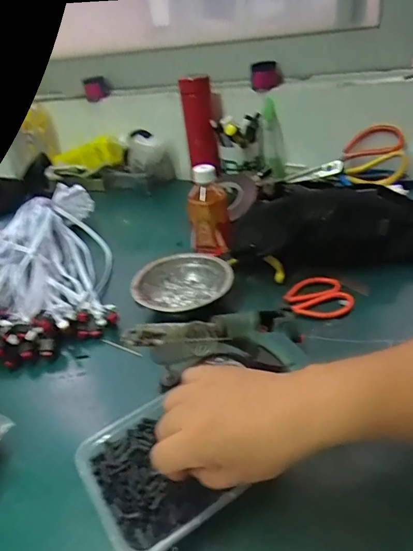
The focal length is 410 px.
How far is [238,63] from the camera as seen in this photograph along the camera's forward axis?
73.1 centimetres

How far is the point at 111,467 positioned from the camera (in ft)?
1.066

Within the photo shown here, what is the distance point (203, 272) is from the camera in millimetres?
567

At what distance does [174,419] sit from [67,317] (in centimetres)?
27.1

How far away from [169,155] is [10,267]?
417 millimetres

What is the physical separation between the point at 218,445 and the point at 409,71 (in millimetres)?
560

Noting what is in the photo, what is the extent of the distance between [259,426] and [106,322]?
0.305 metres

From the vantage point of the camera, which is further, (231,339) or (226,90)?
(226,90)

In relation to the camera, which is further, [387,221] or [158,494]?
[387,221]

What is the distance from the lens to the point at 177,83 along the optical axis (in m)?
0.756

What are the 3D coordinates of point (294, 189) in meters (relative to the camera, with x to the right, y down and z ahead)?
(0.118, -0.116, 0.555)

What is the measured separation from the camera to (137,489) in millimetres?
309

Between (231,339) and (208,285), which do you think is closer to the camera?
(231,339)

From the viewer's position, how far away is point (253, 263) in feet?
1.857

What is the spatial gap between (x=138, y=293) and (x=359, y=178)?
0.435 meters

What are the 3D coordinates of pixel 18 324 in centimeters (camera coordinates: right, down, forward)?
(-22.4, 5.8, 49.2)

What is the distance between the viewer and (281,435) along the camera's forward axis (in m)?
0.257

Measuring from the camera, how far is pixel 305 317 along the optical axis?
1.612ft

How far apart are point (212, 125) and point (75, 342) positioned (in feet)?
1.532

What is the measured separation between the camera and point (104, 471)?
12.68 inches

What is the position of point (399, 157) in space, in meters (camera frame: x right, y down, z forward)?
(0.303, -0.185, 0.648)

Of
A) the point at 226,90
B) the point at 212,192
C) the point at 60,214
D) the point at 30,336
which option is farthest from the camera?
the point at 226,90

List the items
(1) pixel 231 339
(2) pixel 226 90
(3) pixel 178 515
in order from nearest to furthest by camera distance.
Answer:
(3) pixel 178 515 → (1) pixel 231 339 → (2) pixel 226 90
